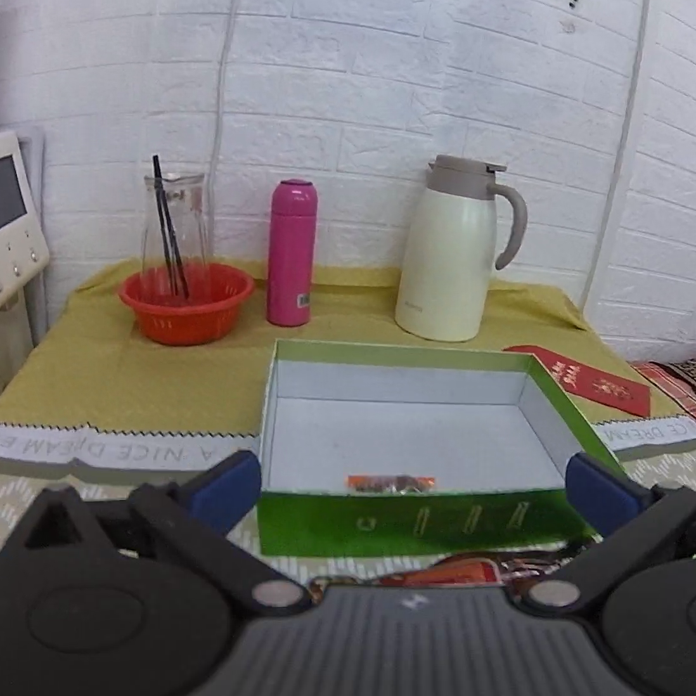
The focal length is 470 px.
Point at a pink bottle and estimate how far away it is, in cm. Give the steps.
Pixel: (293, 206)
Opposite edges: (268, 251), (313, 254)
Span in the image = sqrt((313 - 268)**2 + (254 - 251)**2) = 45 px
Real span ~ 6.0 cm
Distance = focal length * real span / span in the image = 470 * 6.0 / 45 = 62.7 cm
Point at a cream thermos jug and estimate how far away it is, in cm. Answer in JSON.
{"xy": [447, 267], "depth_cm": 63.4}
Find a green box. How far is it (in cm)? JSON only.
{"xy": [486, 424], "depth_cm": 49.4}
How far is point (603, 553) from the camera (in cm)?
7.0
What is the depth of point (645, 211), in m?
0.806
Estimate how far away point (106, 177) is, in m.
0.549
